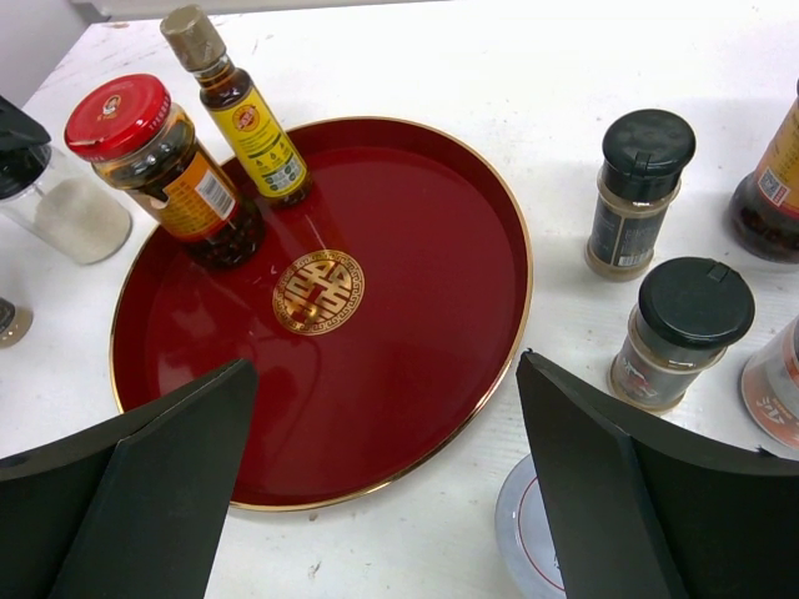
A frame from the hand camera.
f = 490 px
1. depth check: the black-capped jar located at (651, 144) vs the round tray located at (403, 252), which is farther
round tray
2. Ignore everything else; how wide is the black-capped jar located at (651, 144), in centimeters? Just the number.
3.6
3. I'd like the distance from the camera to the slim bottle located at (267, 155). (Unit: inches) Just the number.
13.9
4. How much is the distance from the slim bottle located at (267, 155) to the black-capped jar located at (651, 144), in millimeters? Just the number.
250
